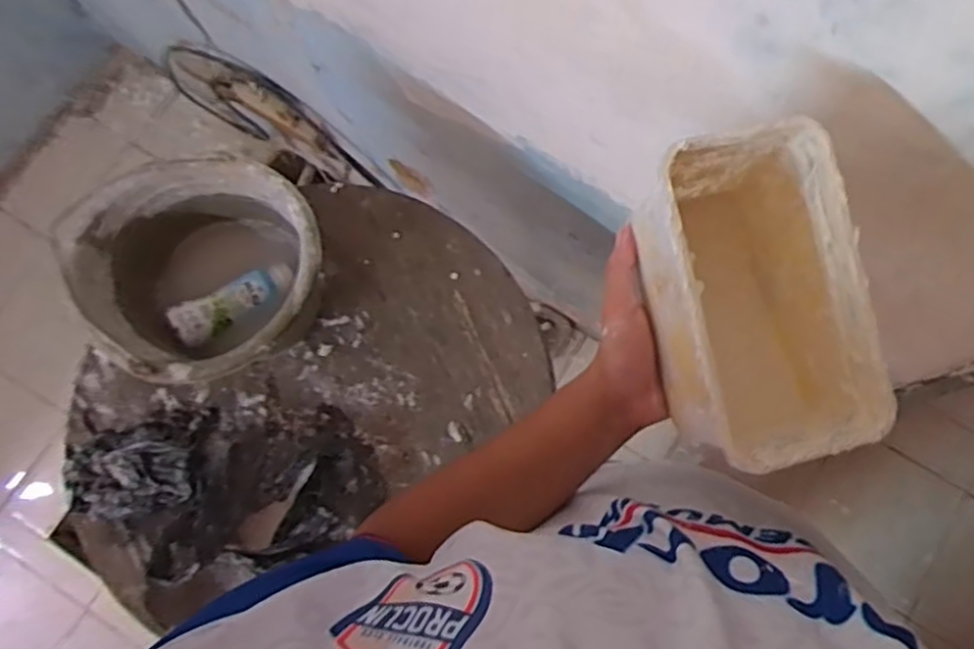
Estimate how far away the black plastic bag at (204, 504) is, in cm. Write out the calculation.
Edges: (72, 513), (373, 465)
True span: about 36.3 cm
Span in pixels = sqrt((373 - 72)^2 + (513 - 465)^2) = 305 px
Focal length: about 710 px
Depth = focal length * true span / span in pixels = 710 * 36.3 / 305 = 84.5 cm
